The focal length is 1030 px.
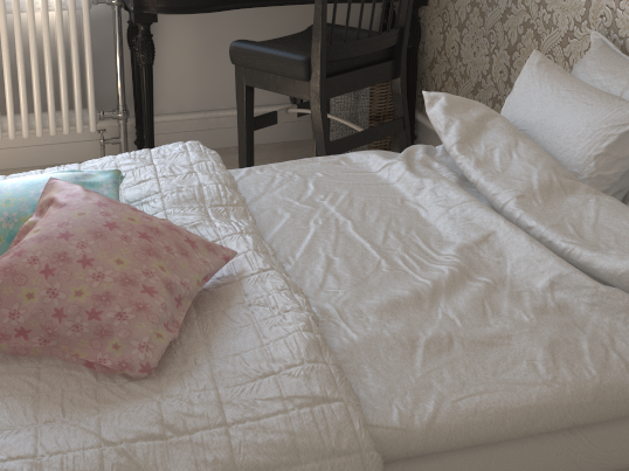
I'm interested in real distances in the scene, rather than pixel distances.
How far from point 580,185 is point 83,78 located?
2.29 meters

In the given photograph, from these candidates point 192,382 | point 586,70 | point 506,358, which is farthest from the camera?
point 586,70

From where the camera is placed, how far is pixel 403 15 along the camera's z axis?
10.6 feet

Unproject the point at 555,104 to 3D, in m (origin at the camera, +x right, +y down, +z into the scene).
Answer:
(0.56, -0.30, 2.37)

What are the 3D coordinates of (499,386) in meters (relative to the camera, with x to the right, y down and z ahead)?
(0.27, 0.22, 1.57)

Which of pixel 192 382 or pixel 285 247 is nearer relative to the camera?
pixel 192 382

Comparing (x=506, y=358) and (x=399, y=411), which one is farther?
(x=506, y=358)

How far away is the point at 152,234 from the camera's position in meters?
1.68

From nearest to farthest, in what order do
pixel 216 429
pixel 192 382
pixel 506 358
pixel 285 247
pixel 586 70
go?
pixel 216 429 → pixel 192 382 → pixel 506 358 → pixel 285 247 → pixel 586 70

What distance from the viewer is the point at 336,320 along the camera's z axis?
173 centimetres

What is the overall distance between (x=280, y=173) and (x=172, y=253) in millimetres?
770

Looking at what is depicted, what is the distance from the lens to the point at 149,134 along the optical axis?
3.67 metres

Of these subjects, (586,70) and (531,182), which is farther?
(586,70)

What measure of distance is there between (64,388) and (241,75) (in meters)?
1.89

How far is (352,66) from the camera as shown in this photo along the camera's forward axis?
10.4 ft

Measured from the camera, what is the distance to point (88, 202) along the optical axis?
171 cm

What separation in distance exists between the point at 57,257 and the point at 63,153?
7.90ft

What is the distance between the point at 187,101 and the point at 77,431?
8.87 feet

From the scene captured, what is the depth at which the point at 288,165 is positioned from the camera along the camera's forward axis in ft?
8.07

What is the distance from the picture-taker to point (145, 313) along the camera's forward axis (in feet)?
5.10

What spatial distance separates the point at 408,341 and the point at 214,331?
1.00 feet

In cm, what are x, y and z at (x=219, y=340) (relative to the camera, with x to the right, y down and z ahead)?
(-14, 16, 161)

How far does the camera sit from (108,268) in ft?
5.22
